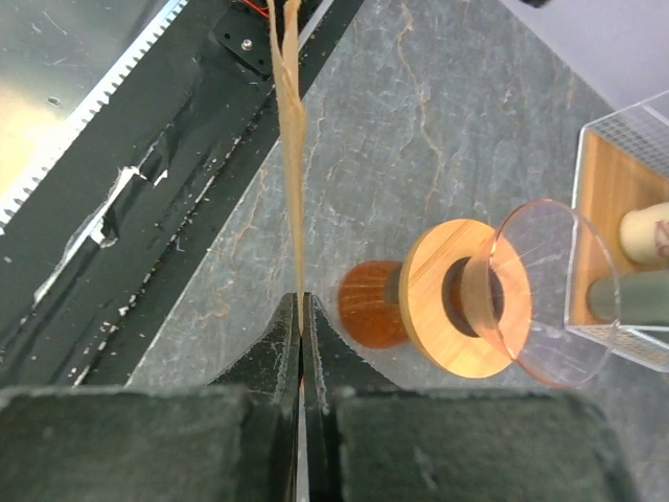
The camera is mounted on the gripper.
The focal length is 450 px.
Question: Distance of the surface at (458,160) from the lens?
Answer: 556 mm

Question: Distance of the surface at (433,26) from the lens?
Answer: 576 mm

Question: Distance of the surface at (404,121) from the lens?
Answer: 529 mm

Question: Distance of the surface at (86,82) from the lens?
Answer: 377 mm

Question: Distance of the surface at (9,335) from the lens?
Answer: 323 mm

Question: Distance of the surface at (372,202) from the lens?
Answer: 491 mm

